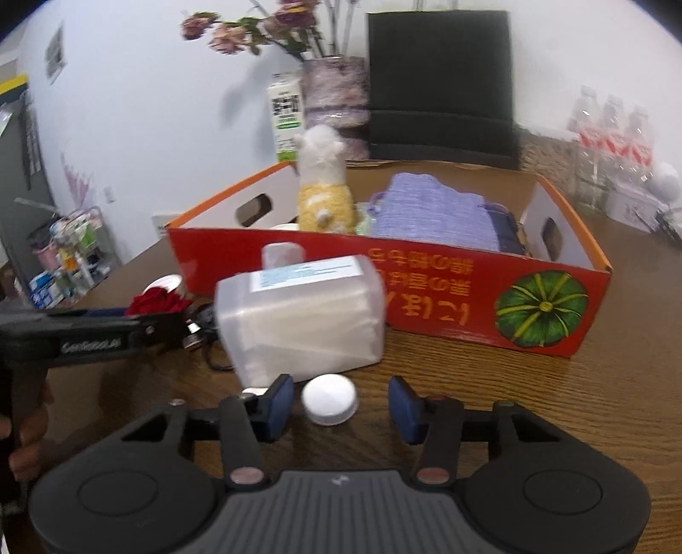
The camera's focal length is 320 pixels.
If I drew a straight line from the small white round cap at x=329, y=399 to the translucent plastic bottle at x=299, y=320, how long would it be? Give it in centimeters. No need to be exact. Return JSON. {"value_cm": 5}
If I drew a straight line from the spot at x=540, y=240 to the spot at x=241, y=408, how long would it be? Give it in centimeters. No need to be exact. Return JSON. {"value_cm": 30}
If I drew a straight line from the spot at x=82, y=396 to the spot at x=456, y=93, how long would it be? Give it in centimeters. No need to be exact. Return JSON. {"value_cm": 62}
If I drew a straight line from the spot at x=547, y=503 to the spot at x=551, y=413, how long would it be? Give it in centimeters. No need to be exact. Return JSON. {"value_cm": 14}
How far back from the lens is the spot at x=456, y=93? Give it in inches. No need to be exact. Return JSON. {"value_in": 16}
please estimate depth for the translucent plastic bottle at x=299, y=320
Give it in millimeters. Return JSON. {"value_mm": 155}
